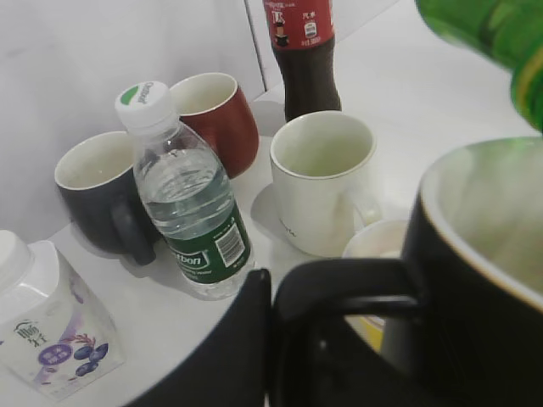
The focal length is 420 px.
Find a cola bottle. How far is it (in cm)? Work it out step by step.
Pixel: (305, 51)
Endpoints: (276, 60), (334, 50)
Size in pixels = √((334 − 276)² + (60 − 50)²) = 59 px
Real size ≈ 5.4 cm
Distance from the camera = focal length × real size / size in pixels = 420 × 5.4 / 59 = 38.4 cm
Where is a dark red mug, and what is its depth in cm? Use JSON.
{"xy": [216, 110], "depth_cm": 38.4}
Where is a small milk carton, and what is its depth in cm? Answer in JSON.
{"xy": [47, 322], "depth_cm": 25.1}
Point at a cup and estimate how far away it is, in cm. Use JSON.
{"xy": [475, 280], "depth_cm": 7.3}
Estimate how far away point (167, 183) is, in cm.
25.3
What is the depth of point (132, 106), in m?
0.23
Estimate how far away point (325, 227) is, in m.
0.31
